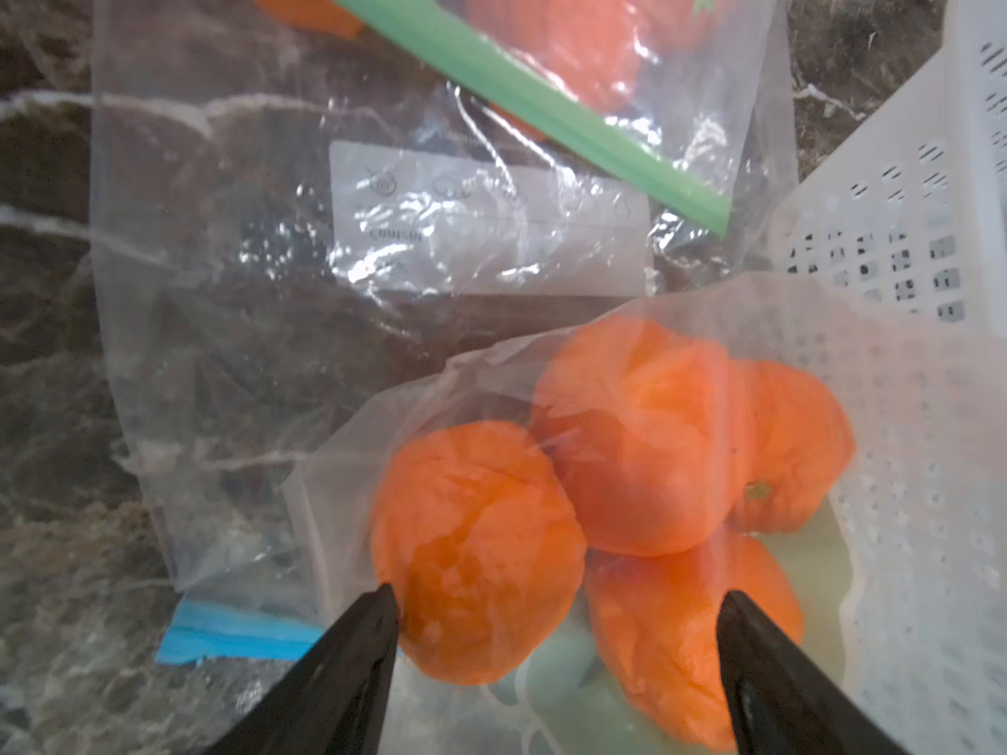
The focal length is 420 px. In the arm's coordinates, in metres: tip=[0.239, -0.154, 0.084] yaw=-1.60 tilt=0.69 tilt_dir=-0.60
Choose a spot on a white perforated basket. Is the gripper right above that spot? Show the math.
White perforated basket: at (981, 208)
Where the gripper would land: (532, 596)
Error right in the image ≈ 0.126 m
Error up in the image ≈ 0.099 m
Image right, in the arm's axes = (cos(yaw), sin(yaw)) = (cos(-1.60), sin(-1.60)) = (-0.029, -1.000)
Image up, in the arm's axes = (-sin(yaw), cos(yaw)) = (1.000, -0.029)
Move = error right × image right + error up × image up = 0.126 × (-0.029, -1.000) + 0.099 × (1.000, -0.029) = (0.095, -0.129) m
Goal = tip + move = (0.239, -0.154) + (0.095, -0.129) = (0.334, -0.283) m
Distance to move = √(0.095² + (-0.129)²) = 0.160 m
Lined up (within 0.02 m)? 0.160 ≥ 0.02, so no
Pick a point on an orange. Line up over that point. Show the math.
Orange: at (478, 541)
Where the gripper would land: (532, 596)
Error right in the image ≈ -0.014 m
Error up in the image ≈ 0.014 m
Image right, in the arm's axes = (cos(yaw), sin(yaw)) = (cos(-1.60), sin(-1.60)) = (-0.029, -1.000)
Image up, in the arm's axes = (-sin(yaw), cos(yaw)) = (1.000, -0.029)
Move = error right × image right + error up × image up = -0.014 × (-0.029, -1.000) + 0.014 × (1.000, -0.029) = (0.014, 0.014) m
Goal = tip + move = (0.239, -0.154) + (0.014, 0.014) = (0.253, -0.140) m
Distance to move = √(0.014² + 0.014²) = 0.01980 m
Lined up already (within 0.02 m)? 0.01980 < 0.02, so yes
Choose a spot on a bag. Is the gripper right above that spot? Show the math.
Bag: at (998, 433)
Where the gripper would land: (532, 596)
Error right in the image ≈ 0.137 m
Error up in the image ≈ 0.036 m
Image right, in the arm's axes = (cos(yaw), sin(yaw)) = (cos(-1.60), sin(-1.60)) = (-0.029, -1.000)
Image up, in the arm's axes = (-sin(yaw), cos(yaw)) = (1.000, -0.029)
Move = error right × image right + error up × image up = 0.137 × (-0.029, -1.000) + 0.036 × (1.000, -0.029) = (0.032, -0.138) m
Goal = tip + move = (0.239, -0.154) + (0.032, -0.138) = (0.271, -0.292) m
Distance to move = √(0.032² + (-0.138)²) = 0.142 m
Lined up (within 0.02 m)? 0.142 ≥ 0.02, so no
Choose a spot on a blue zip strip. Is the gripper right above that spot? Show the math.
Blue zip strip: at (209, 630)
Where the gripper would land: (532, 596)
Error right in the image ≈ -0.080 m
Error up in the image ≈ -0.015 m
Image right, in the arm's axes = (cos(yaw), sin(yaw)) = (cos(-1.60), sin(-1.60)) = (-0.029, -1.000)
Image up, in the arm's axes = (-sin(yaw), cos(yaw)) = (1.000, -0.029)
Move = error right × image right + error up × image up = -0.080 × (-0.029, -1.000) + (-0.015) × (1.000, -0.029) = (-0.013, 0.080) m
Goal = tip + move = (0.239, -0.154) + (-0.013, 0.080) = (0.226, -0.074) m
Distance to move = √((-0.013)² + 0.080²) = 0.081 m
Lined up (within 0.02 m)? 0.081 ≥ 0.02, so no
